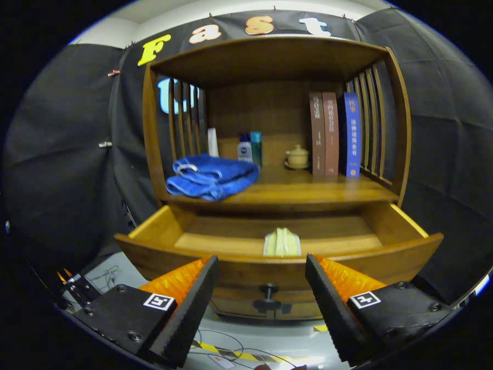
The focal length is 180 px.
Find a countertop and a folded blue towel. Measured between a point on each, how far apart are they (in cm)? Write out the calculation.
Countertop: pixel (314, 194), depth ≈ 36.2 cm
Folded blue towel: pixel (212, 175), depth ≈ 38.1 cm
Gap in the image plane ≈ 22.2 cm
Depth gap = 38.1 - 36.2 = 1.9 cm
Straight-line distance = √(gap in the image plane² + depth gap²) = √(22.2² + 1.9²) = 22.3 cm
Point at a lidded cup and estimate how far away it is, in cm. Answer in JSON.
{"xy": [297, 156], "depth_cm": 54.4}
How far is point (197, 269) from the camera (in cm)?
11.3
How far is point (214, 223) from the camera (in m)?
0.455
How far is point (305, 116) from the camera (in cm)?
59.0
